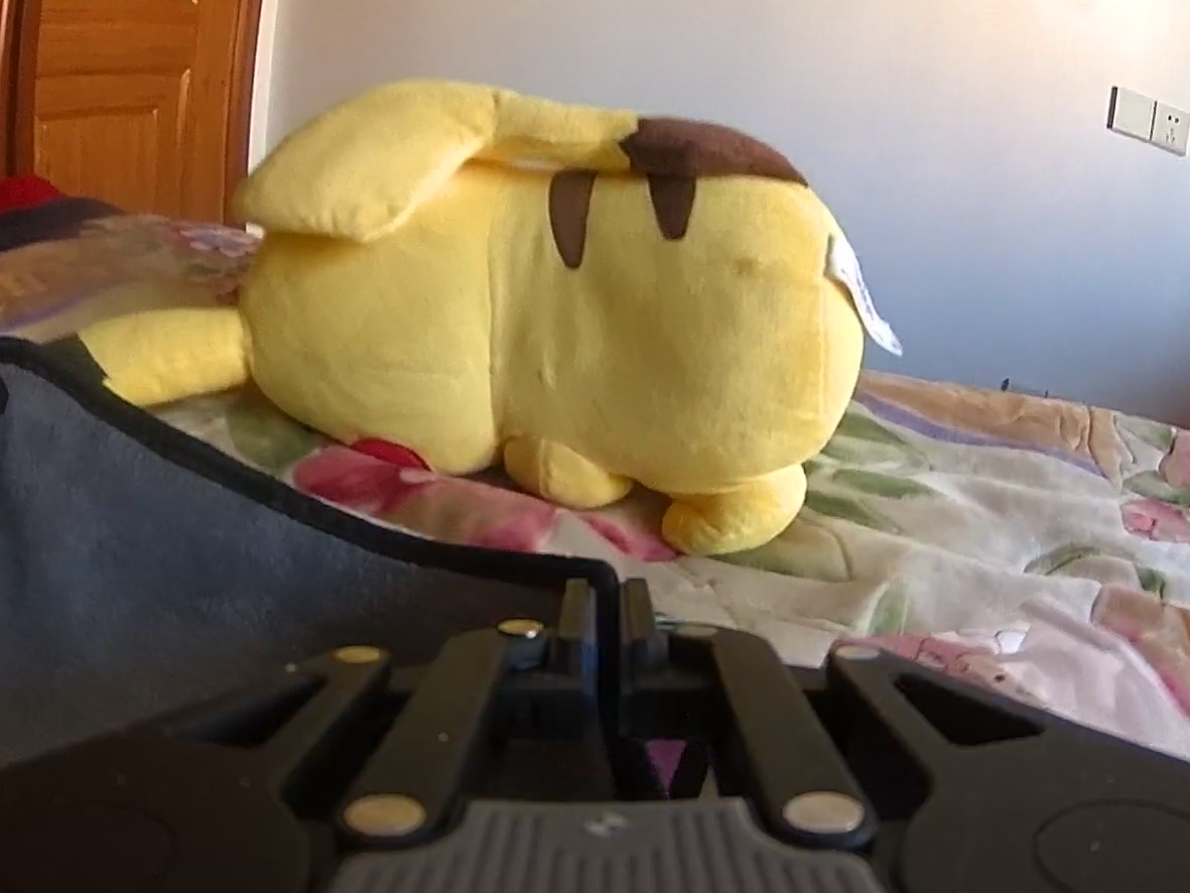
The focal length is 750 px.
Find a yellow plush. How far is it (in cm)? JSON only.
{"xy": [602, 303], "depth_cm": 37.8}
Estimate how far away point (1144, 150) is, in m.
1.02
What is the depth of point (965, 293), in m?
1.23
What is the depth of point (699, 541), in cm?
39.0
